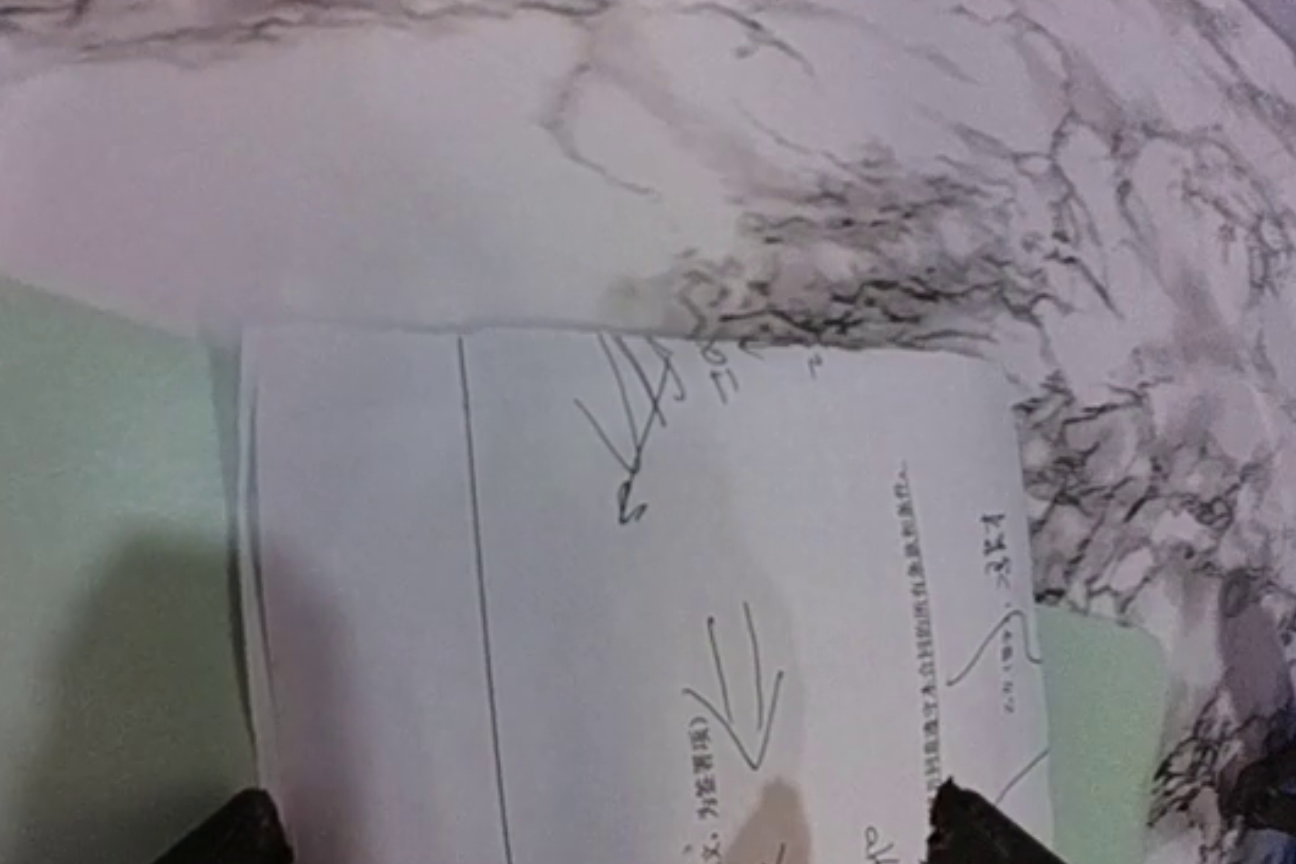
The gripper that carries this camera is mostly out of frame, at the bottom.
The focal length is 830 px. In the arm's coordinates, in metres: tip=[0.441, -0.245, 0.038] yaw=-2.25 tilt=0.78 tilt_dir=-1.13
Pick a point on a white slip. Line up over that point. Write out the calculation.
White slip: at (635, 650)
Spot straight below the gripper: (558, 821)
Error right in the picture ≈ 0.011 m
Error up in the picture ≈ 0.024 m
Picture right, in the arm's axes = (cos(yaw), sin(yaw)) = (cos(-2.25), sin(-2.25)) = (-0.628, -0.778)
Picture up, in the arm's axes = (-sin(yaw), cos(yaw)) = (0.778, -0.628)
Move = error right × picture right + error up × picture up = 0.011 × (-0.628, -0.778) + 0.024 × (0.778, -0.628) = (0.012, -0.024) m
Goal = tip + move = (0.441, -0.245) + (0.012, -0.024) = (0.453, -0.269) m
Distance to move = √(0.012² + (-0.024)²) = 0.027 m
Lined up already (within 0.02 m)? 0.027 ≥ 0.02, so no
